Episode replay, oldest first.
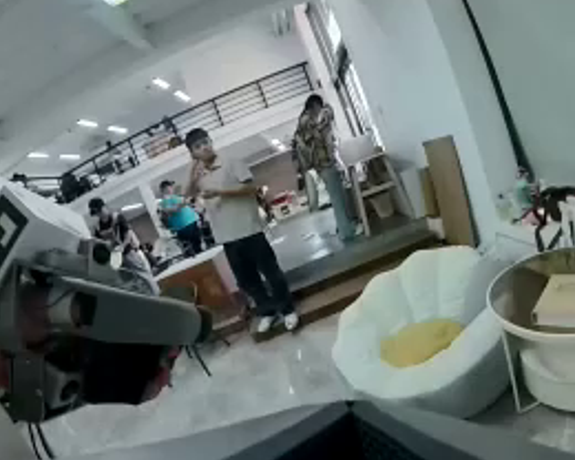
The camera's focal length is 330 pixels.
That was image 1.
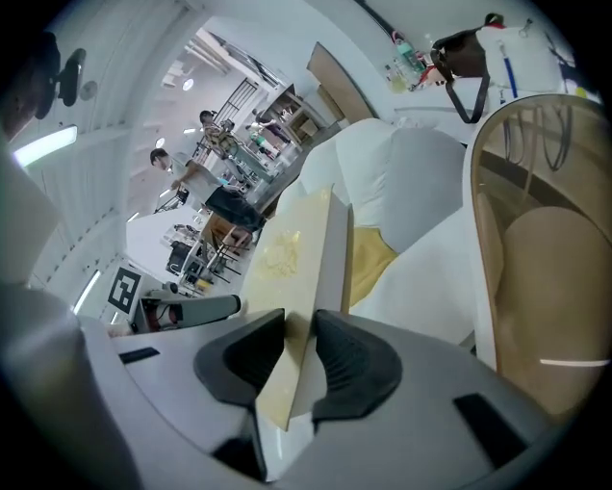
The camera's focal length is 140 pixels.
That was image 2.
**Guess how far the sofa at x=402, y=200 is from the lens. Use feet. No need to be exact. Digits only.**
1

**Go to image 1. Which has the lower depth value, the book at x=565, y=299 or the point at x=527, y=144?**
book at x=565, y=299

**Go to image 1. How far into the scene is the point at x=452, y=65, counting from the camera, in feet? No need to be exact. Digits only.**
6

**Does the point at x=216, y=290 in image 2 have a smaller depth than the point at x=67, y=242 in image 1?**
No.

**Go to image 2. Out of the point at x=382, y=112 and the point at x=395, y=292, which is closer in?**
point at x=395, y=292

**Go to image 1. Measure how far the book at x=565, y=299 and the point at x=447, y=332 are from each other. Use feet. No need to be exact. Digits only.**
2

